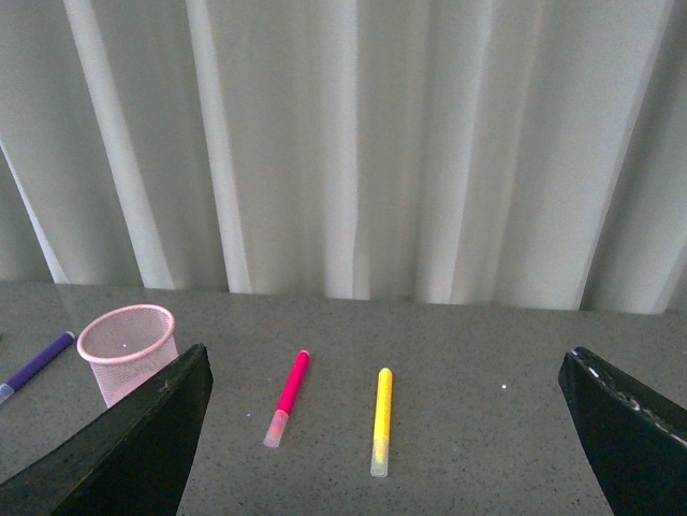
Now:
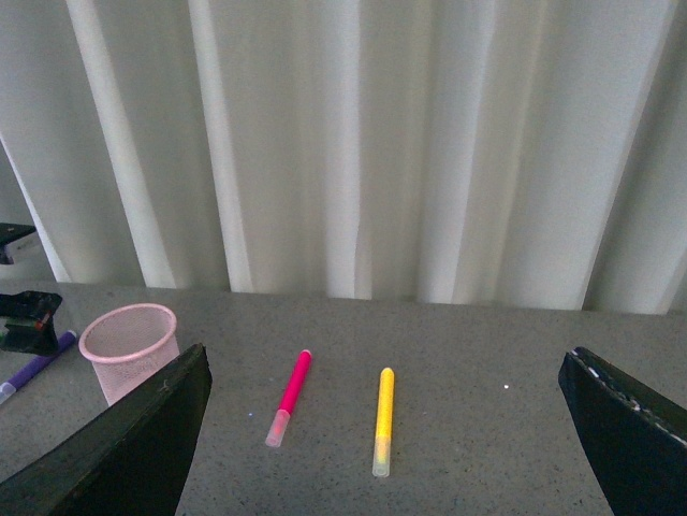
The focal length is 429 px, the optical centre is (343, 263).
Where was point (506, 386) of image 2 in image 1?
[504, 386]
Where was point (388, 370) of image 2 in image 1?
[386, 370]
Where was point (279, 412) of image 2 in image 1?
[277, 412]
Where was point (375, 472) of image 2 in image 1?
[373, 472]
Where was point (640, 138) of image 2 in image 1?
[636, 138]
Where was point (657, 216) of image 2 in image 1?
[654, 216]
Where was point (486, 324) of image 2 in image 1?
[484, 324]
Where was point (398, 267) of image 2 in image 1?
[396, 267]
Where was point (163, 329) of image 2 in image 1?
[161, 330]
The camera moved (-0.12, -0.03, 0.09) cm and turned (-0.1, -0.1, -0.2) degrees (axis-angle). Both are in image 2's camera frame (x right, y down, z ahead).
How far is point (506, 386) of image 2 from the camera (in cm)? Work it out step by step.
Match in image 1: (504, 386)
Lens distortion: small
With the camera's turn undone = (504, 386) rotated by (0.1, 0.1, 0.2) degrees = (504, 386)
Disparity in x = 504 - 506 = -2 px, too small to triangulate
Depth ≈ 48.5 cm
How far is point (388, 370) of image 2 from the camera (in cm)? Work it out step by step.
Match in image 1: (386, 370)
Lens distortion: small
With the camera's turn undone = (386, 370) rotated by (0.1, 0.1, 0.2) degrees = (386, 369)
Disparity in x = 386 - 388 = -2 px, too small to triangulate
Depth ≈ 49.1 cm
